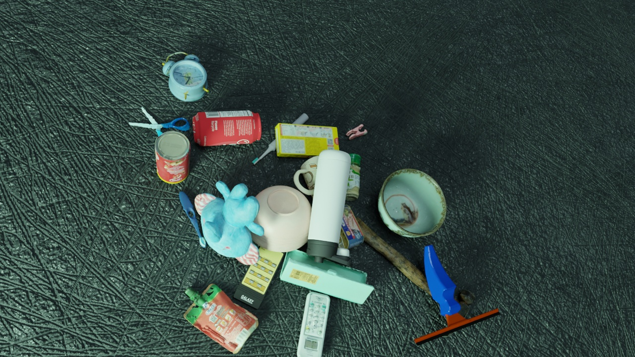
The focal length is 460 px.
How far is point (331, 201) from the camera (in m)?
0.907
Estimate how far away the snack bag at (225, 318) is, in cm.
88.4
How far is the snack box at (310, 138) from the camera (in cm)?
107.4
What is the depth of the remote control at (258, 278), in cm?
94.4
